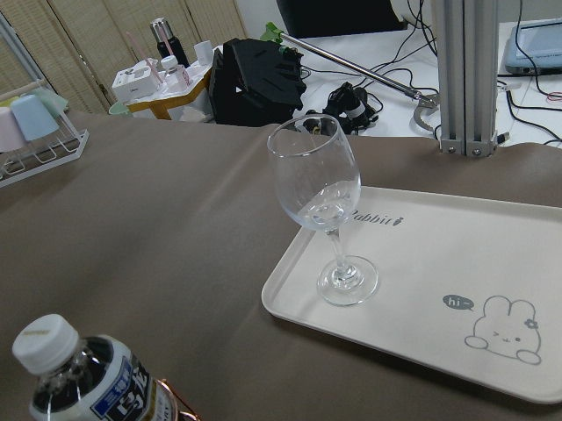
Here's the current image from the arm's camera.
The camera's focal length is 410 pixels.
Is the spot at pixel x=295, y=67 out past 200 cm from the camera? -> no
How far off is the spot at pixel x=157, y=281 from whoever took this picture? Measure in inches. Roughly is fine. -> 22 in
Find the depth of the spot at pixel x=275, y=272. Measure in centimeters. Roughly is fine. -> 49 cm
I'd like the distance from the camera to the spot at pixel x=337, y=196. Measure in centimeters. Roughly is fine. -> 35 cm
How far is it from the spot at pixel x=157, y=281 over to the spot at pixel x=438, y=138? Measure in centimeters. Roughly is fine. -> 57 cm
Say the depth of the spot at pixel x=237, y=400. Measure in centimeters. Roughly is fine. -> 39 cm
